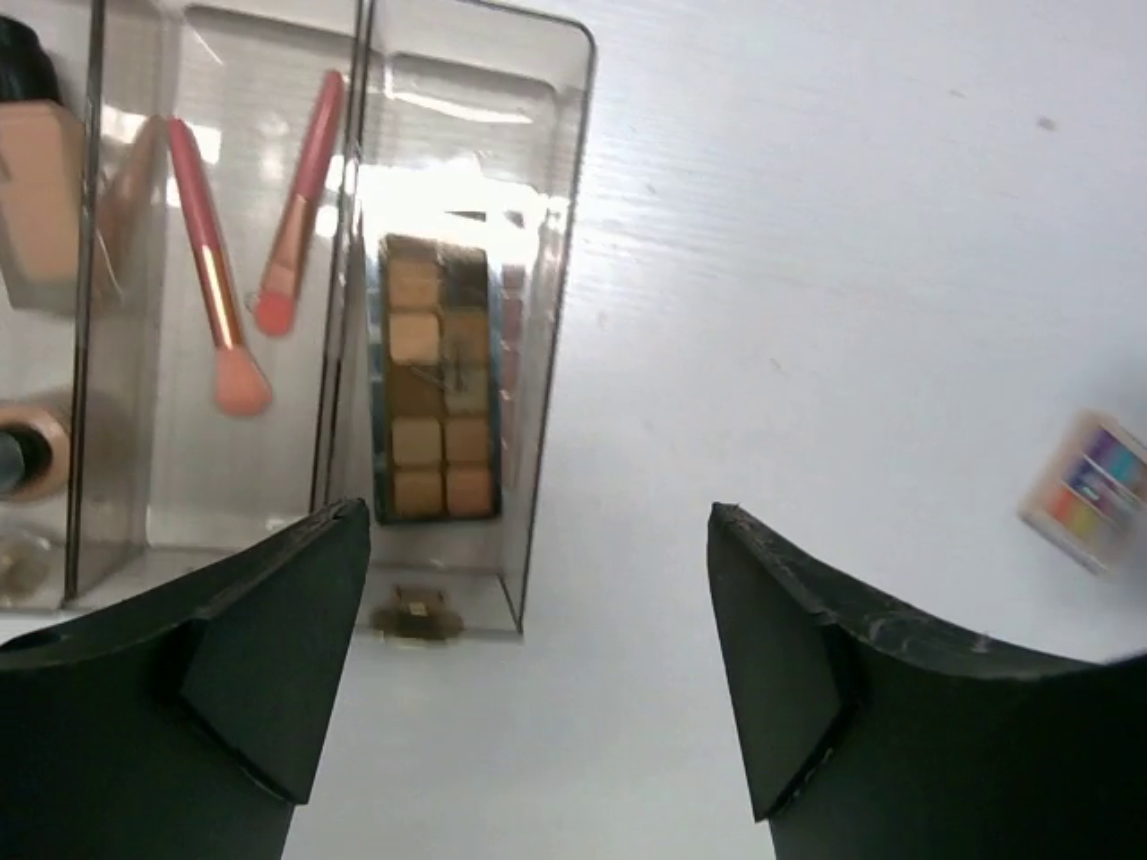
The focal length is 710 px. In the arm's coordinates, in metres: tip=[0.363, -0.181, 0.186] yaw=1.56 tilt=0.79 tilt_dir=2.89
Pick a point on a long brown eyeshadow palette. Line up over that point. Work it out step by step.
Long brown eyeshadow palette: at (436, 395)
Spot straight below the gripper: (468, 434)
Gap right in the picture ≈ -0.013 m
Gap up in the picture ≈ 0.017 m
Picture right, in the arm's axes = (cos(yaw), sin(yaw)) = (cos(1.56), sin(1.56)) = (0.011, 1.000)
Picture up, in the arm's axes = (-sin(yaw), cos(yaw)) = (-1.000, 0.011)
Move = gap right · picture right + gap up · picture up = -0.013 · (0.011, 1.000) + 0.017 · (-1.000, 0.011) = (-0.017, -0.013) m
New position = tip + move = (0.363, -0.181) + (-0.017, -0.013) = (0.346, -0.194) m
Distance to move = √((-0.017)² + (-0.013)²) = 0.021 m
Lined up before the move (within 0.02 m)? 0.021 ≥ 0.02, so no
